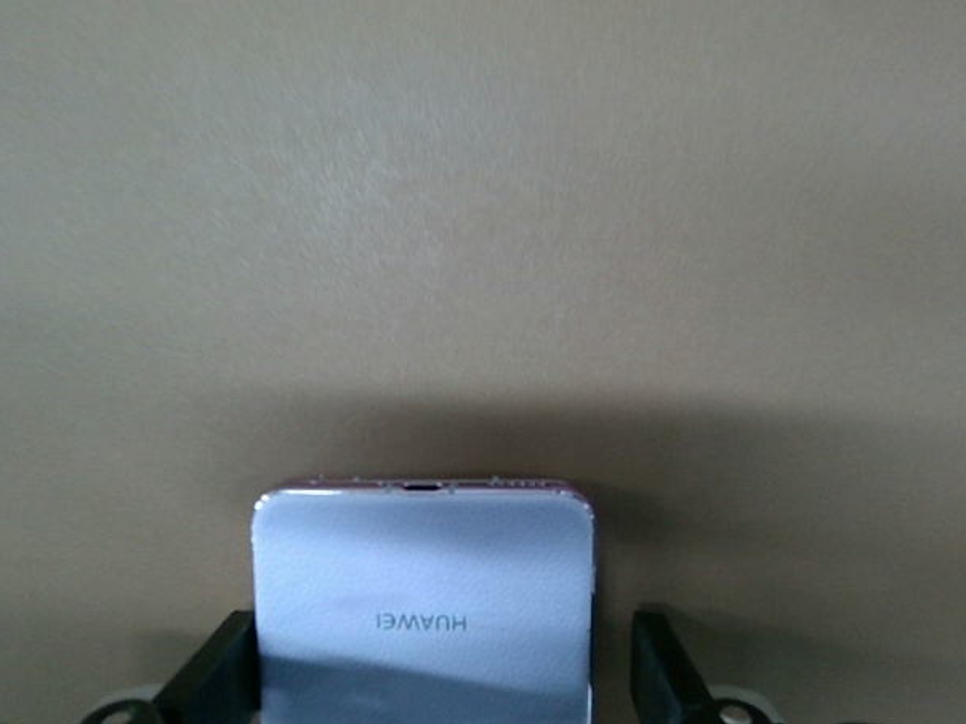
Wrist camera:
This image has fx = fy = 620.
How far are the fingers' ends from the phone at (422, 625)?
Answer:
Approximately 3.2 cm.
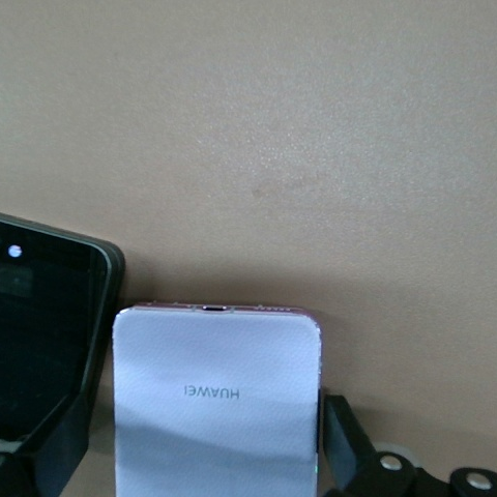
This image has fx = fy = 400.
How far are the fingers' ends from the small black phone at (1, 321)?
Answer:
Approximately 8.5 cm.
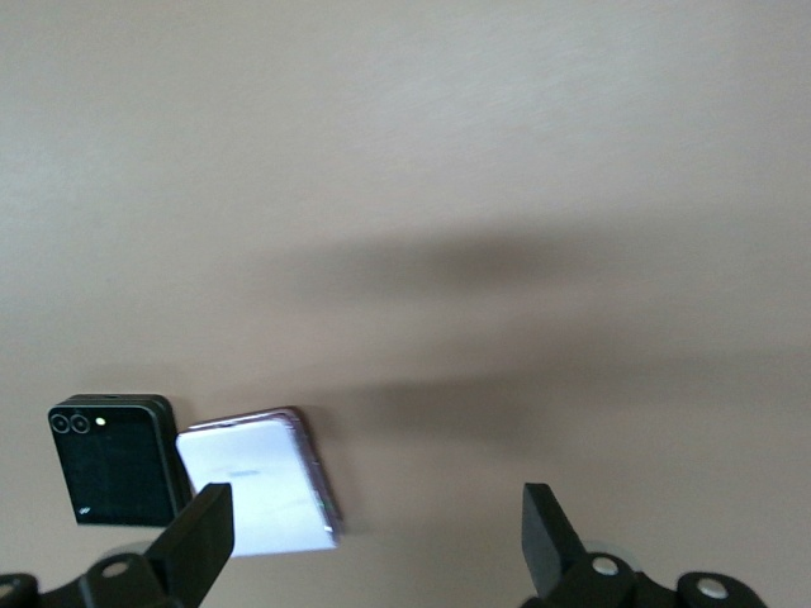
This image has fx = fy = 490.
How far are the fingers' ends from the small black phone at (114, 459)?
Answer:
Approximately 20.8 cm.
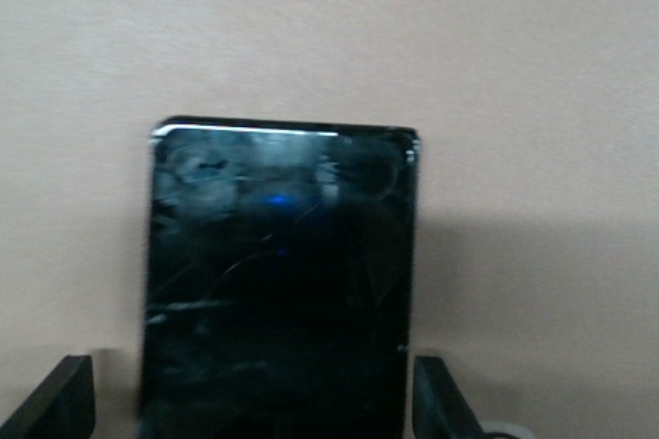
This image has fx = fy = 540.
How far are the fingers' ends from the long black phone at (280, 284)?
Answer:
Approximately 3.8 cm.
